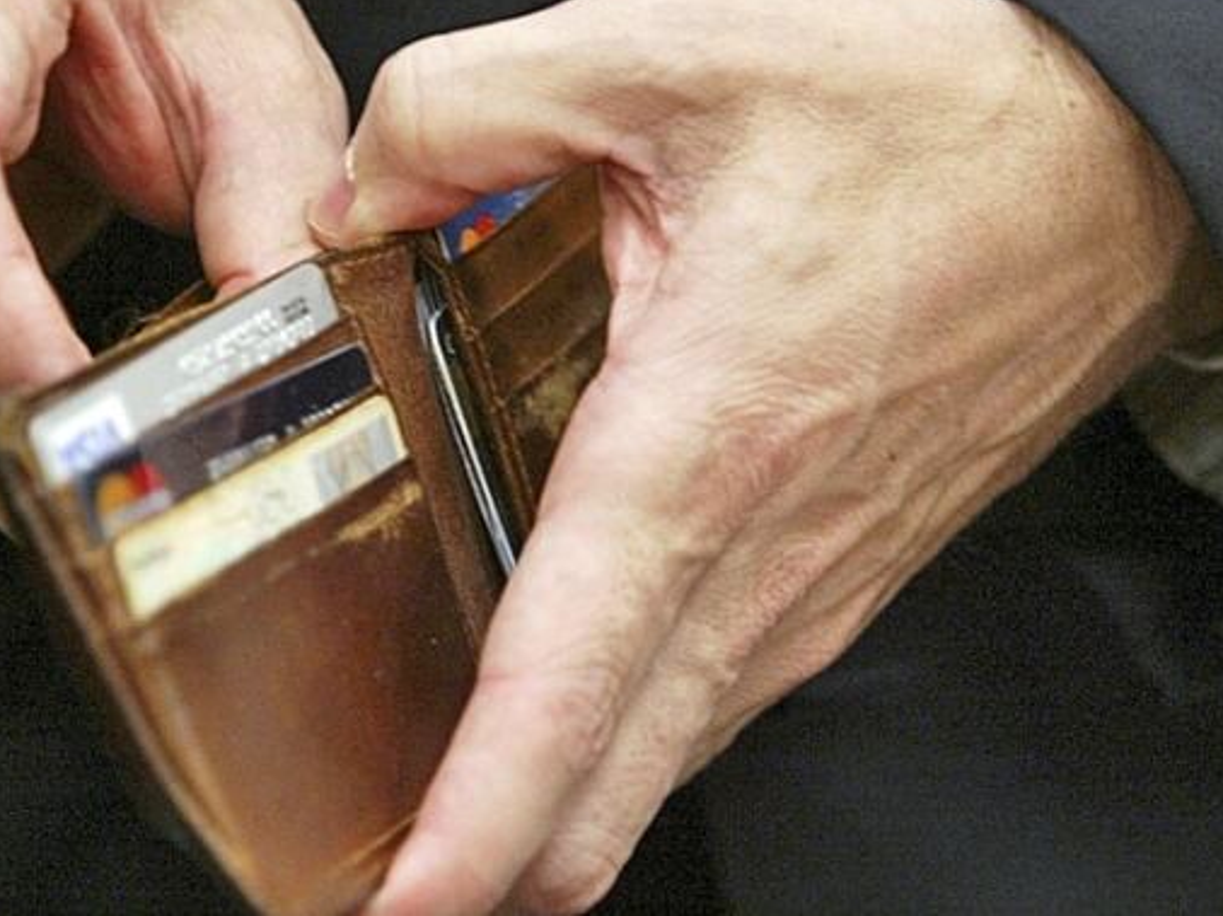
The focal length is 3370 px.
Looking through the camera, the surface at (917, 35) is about 79.6 centimetres away.
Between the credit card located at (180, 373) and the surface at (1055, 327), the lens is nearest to the credit card located at (180, 373).
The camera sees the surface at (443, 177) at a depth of 76.0 centimetres.
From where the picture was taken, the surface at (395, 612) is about 72.0 centimetres away.
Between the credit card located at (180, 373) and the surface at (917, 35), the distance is 22.0 centimetres.
